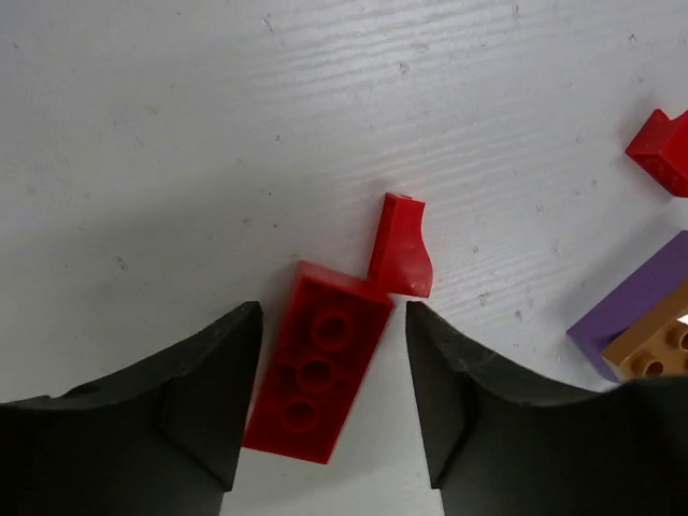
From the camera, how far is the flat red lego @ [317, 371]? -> Approx. 5.6 inches.
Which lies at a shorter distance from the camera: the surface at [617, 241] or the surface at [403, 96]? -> The surface at [403, 96].
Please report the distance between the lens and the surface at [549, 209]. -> Approx. 6.3 inches.
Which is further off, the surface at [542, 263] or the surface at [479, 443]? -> The surface at [542, 263].
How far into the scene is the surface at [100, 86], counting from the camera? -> Approx. 5.0 inches.
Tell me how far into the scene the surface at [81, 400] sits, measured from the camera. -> Approx. 2.5 inches.
